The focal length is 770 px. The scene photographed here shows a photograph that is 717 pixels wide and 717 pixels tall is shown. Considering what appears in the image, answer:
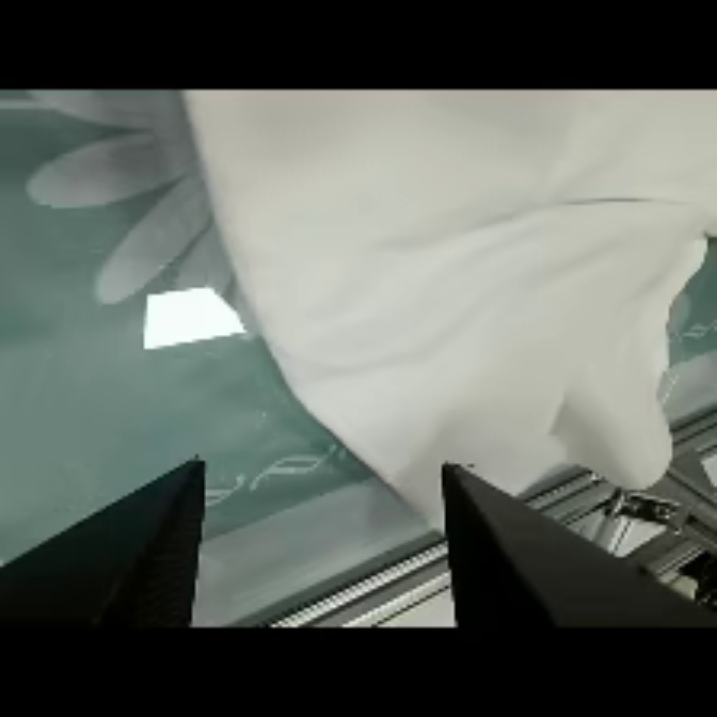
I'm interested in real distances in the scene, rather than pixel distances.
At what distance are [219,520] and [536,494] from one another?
0.187 metres

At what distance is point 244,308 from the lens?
0.691 ft

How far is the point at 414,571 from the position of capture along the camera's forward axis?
13.51 inches

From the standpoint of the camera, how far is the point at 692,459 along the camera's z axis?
1.415ft

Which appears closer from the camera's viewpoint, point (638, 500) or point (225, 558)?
point (225, 558)

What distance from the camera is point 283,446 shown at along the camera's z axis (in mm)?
247

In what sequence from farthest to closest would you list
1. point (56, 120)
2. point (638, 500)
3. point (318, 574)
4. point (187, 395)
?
point (638, 500) → point (318, 574) → point (187, 395) → point (56, 120)

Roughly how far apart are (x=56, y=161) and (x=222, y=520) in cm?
13.0

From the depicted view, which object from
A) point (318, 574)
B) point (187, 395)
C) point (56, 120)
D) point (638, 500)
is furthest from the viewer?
point (638, 500)

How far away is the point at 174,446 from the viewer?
221 mm

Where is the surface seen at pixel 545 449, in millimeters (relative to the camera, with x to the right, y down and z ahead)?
(98, 37, 356)

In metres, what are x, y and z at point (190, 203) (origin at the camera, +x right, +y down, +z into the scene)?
(-0.034, -0.040, 0.184)

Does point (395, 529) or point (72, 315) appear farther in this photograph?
point (395, 529)

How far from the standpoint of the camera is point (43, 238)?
0.547 feet

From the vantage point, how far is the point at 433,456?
30.0cm

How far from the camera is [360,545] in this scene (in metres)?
0.308

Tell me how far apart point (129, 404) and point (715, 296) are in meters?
0.302

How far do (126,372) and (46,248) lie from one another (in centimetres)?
4.2

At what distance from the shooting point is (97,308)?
0.184 metres

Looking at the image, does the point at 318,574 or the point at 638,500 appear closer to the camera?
the point at 318,574

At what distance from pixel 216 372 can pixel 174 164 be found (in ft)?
0.205

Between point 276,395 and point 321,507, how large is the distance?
0.061m

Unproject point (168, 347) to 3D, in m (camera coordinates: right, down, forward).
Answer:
(-0.044, -0.006, 0.202)
